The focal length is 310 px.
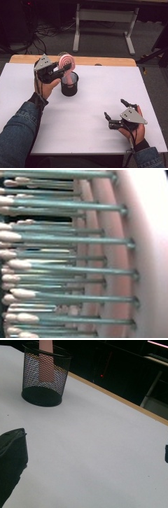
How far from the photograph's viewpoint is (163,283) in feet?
0.22

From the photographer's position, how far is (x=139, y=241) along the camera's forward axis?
0.07 metres

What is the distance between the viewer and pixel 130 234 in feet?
0.22

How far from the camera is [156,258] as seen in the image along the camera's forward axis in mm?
65

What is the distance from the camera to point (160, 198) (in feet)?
0.21

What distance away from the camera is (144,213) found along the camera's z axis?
6.5 centimetres

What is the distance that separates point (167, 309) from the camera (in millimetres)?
68

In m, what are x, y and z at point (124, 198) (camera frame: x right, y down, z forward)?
(0.008, -0.011, 0.067)

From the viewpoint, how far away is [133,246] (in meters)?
0.07

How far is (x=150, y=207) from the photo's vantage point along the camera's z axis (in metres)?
0.07
